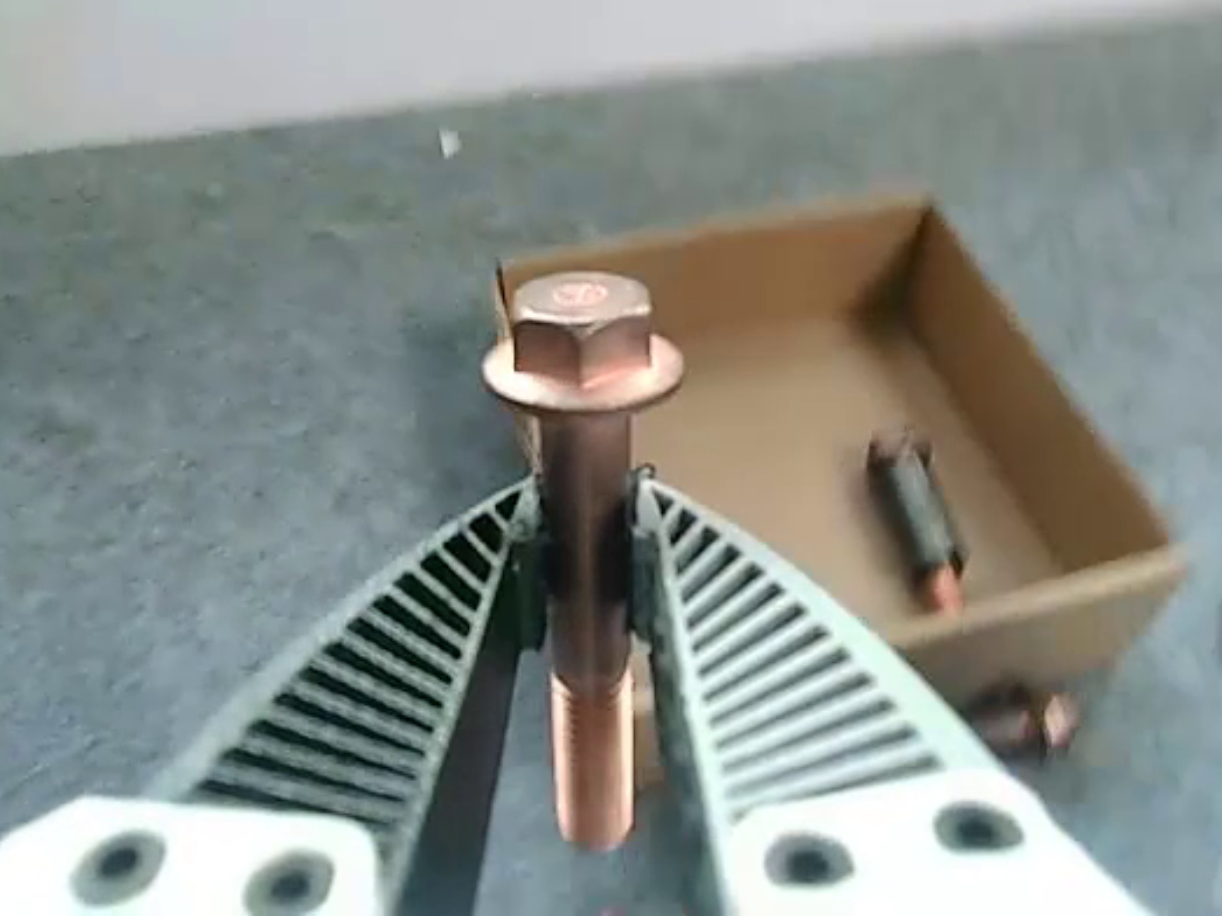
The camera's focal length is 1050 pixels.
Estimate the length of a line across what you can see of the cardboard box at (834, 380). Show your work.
Physical span ~ 17.9 cm
Endpoints: (681, 232), (1116, 653)
Span in pixels = sqrt((1116 - 681)**2 + (653 - 232)**2) = 605 px
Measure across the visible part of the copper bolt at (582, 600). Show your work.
Physical span ~ 7.0 cm
Endpoints: (582, 274), (582, 844)
Span in pixels = 844 - 274 = 570 px
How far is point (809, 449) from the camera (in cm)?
35.2
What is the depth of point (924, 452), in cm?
33.3
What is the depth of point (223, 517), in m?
0.332
